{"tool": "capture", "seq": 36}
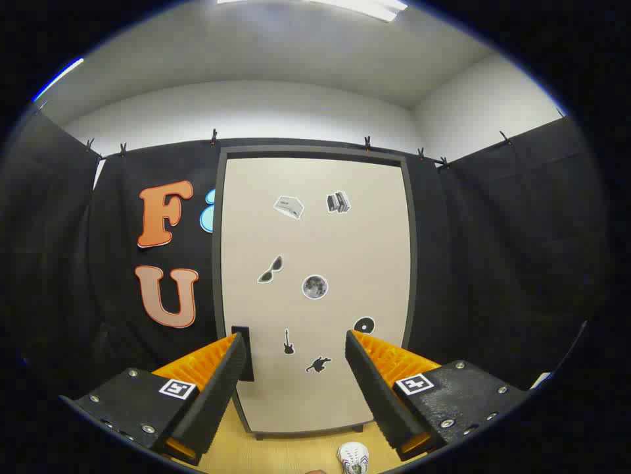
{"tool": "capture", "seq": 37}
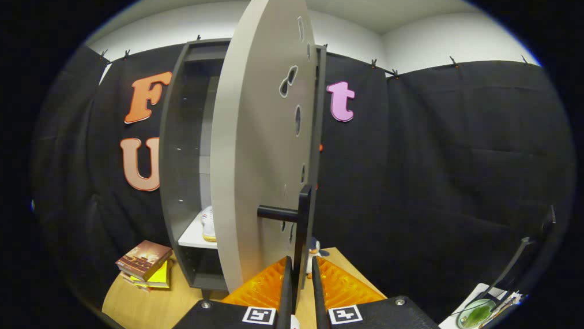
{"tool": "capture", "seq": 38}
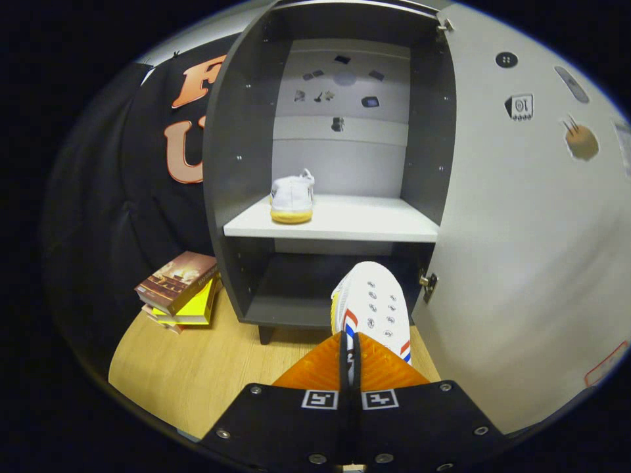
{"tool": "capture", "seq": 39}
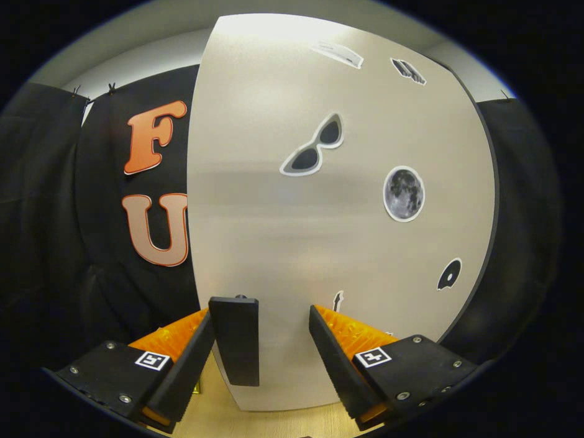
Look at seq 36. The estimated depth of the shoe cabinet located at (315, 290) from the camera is 33 centimetres.
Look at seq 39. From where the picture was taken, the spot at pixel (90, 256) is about 52 centimetres away.
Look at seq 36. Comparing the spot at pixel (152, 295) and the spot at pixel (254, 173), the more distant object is the spot at pixel (152, 295).
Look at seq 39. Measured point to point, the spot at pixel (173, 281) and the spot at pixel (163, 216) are 27 centimetres apart.
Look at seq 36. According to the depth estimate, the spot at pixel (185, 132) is 104 centimetres from the camera.
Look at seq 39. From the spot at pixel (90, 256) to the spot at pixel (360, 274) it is 96 centimetres.
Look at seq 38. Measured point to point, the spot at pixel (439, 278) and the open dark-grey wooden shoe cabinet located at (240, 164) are 39 centimetres apart.
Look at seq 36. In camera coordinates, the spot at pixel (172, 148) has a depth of 76 centimetres.
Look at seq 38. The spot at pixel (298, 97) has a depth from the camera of 44 centimetres.
